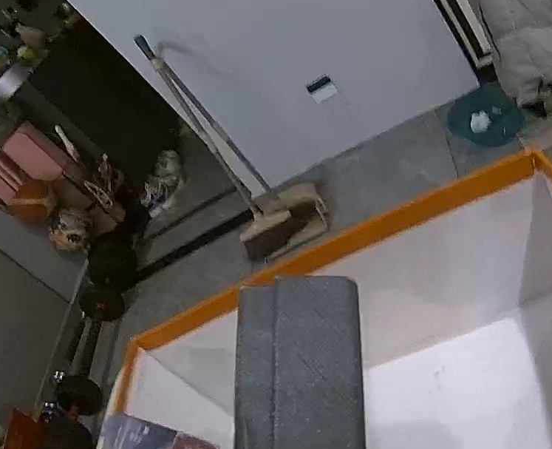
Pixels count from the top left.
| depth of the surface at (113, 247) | 9ft |
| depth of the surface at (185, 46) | 6ft |
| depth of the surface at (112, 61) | 11ft |
